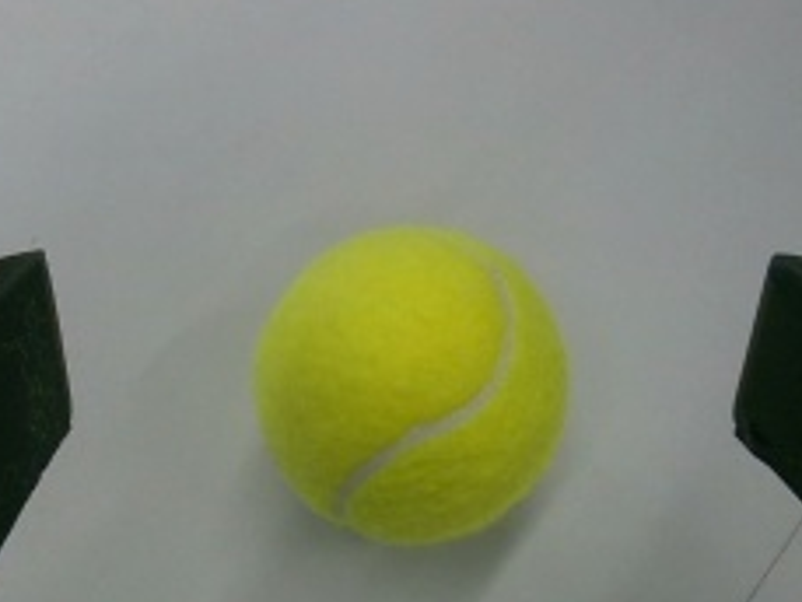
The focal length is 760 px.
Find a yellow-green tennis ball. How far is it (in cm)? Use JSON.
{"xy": [411, 348], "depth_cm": 13.4}
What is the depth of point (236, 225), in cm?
21.7
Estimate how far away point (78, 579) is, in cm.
17.9
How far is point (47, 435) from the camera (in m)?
0.09
